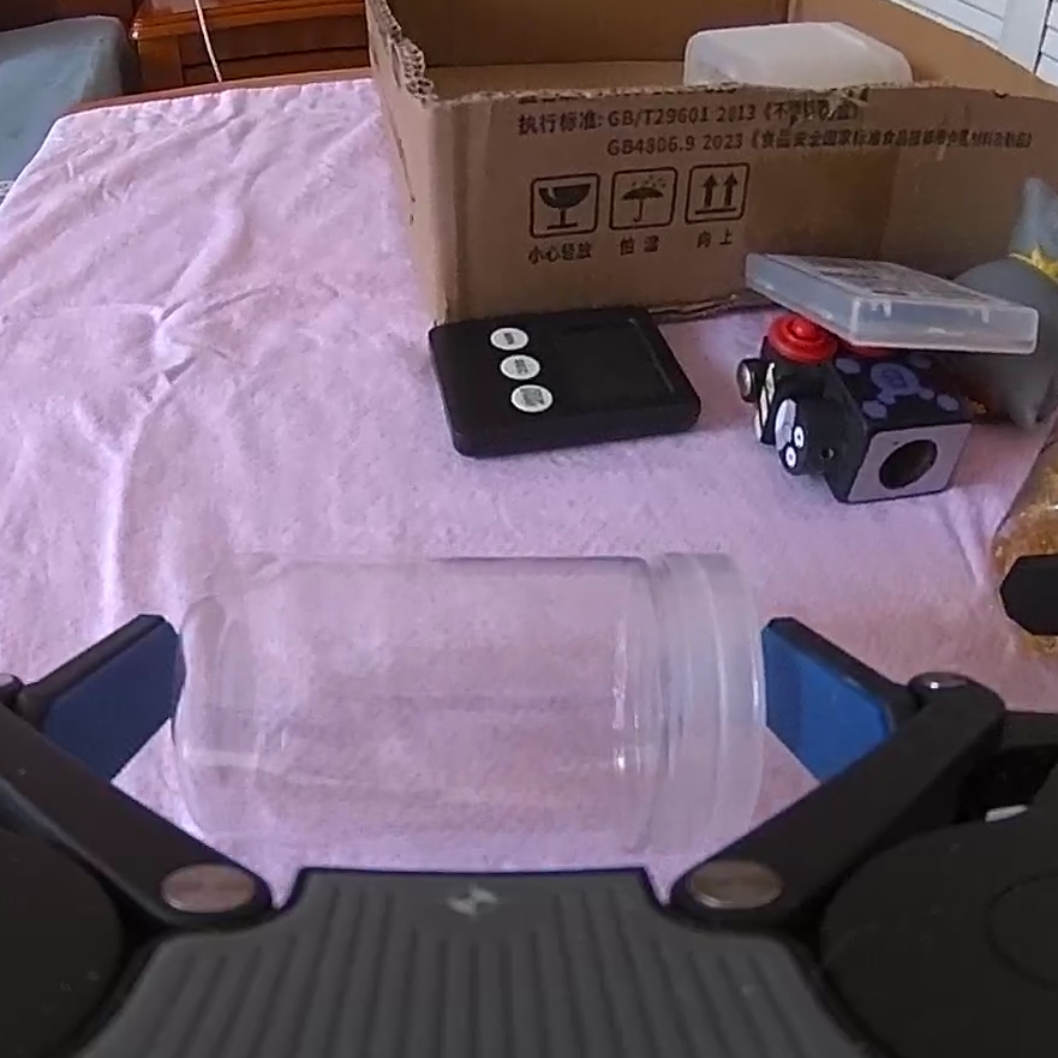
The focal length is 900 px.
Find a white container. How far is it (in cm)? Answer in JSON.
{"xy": [791, 54], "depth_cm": 33.0}
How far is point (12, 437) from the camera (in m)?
0.240
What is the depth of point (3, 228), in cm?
34.2
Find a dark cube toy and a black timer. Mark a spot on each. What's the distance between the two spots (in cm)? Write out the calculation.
Dark cube toy: at (855, 423), depth ≈ 20.7 cm
Black timer: at (560, 381), depth ≈ 24.4 cm
Gap in the image plane ≈ 7.1 cm
Depth gap = 24.4 − 20.7 = 3.7 cm
Total distance = √(gap in the image plane² + depth gap²) = √(7.1² + 3.7²) = 8.0 cm
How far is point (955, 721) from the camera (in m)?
0.080
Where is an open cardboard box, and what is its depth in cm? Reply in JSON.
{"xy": [723, 181], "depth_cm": 25.4}
